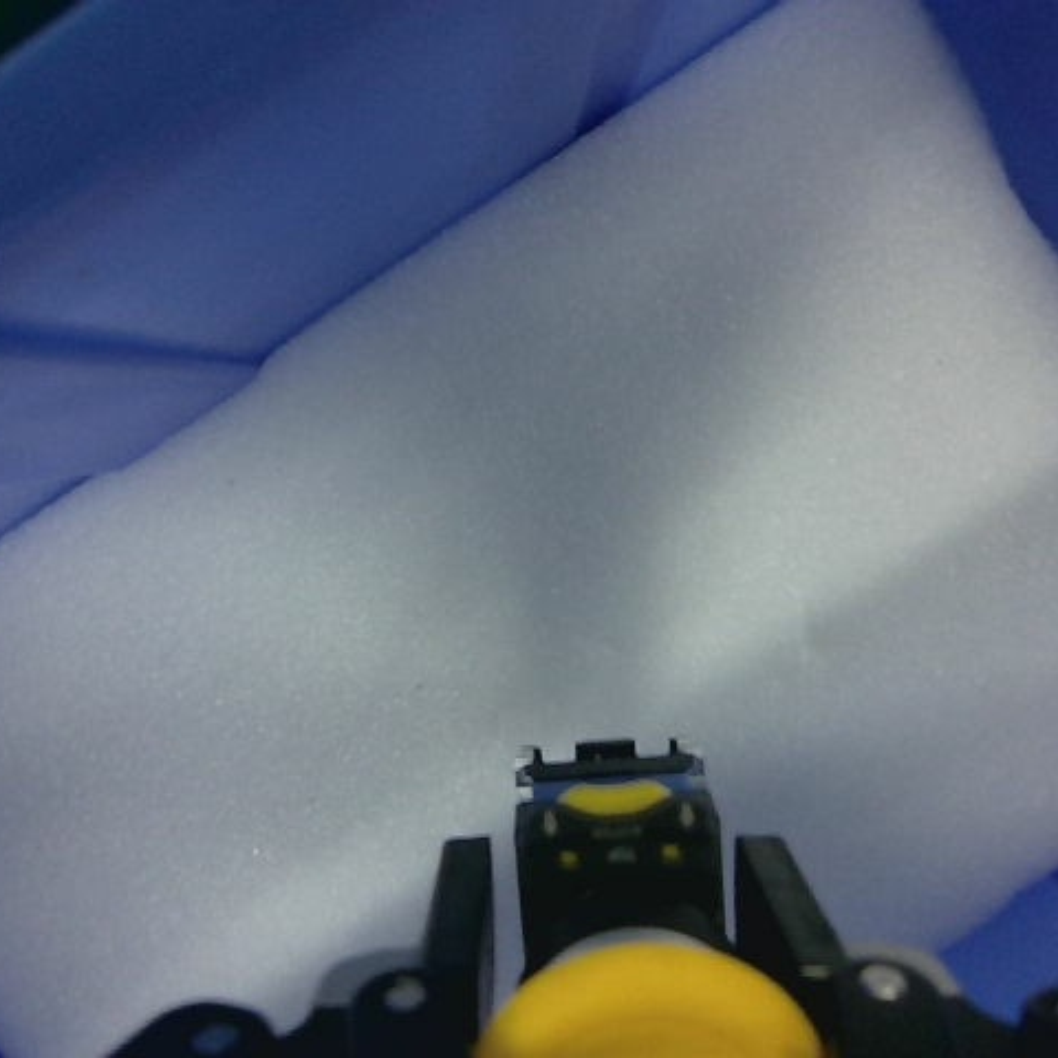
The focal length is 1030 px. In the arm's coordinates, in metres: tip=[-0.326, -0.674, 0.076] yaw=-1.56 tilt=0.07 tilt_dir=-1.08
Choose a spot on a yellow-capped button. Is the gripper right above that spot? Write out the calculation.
Yellow-capped button: pixel (620, 1003)
Spot straight below the gripper: (574, 770)
Gap right in the image ≈ -0.006 m (measured parallel to the ground, though from here the point appears right of the landing spot)
Gap up in the image ≈ 0.010 m (measured parallel to the ground, though from here the point appears below the landing spot)
Image right, in the arm's axes = (cos(yaw), sin(yaw)) = (cos(-1.56), sin(-1.56)) = (0.011, -1.000)
Image up, in the arm's axes = (-sin(yaw), cos(yaw)) = (1.000, 0.011)
Move = gap right · image right + gap up · image up = -0.006 · (0.011, -1.000) + 0.010 · (1.000, 0.011) = (0.010, 0.006) m
New position = tip + move = (-0.326, -0.674) + (0.010, 0.006) = (-0.316, -0.668) m
Length of the move = √(0.010² + 0.006²) = 0.012 m
Lined up (within 0.02 m)? 0.012 < 0.02, so yes
